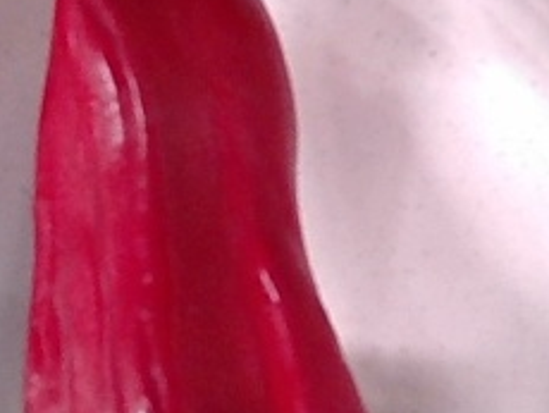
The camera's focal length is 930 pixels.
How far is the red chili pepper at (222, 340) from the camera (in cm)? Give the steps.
True size ≈ 3.6 cm
Opposite edges: (27, 368), (330, 325)
Size in pixels = √((330 - 27)² + (368 - 325)²) = 306 px
Distance from the camera = focal length · true size / size in pixels = 930 · 3.6 / 306 = 10.9 cm
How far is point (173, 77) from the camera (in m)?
0.108
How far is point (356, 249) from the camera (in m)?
0.162
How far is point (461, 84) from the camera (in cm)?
15.0
